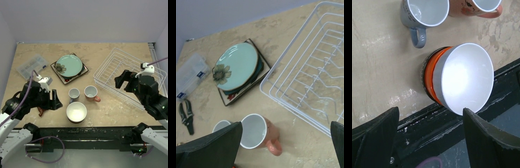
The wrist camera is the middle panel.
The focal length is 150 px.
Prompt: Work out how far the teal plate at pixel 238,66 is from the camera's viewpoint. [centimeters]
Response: 59.0 centimeters

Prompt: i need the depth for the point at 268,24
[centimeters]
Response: 65.3 centimeters

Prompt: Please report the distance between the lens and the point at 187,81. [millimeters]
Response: 699 millimeters

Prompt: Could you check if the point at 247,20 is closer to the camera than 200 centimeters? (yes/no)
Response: Yes

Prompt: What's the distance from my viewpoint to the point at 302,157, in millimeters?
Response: 376 millimeters

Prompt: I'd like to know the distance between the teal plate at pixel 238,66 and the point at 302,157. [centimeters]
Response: 38.2 centimeters

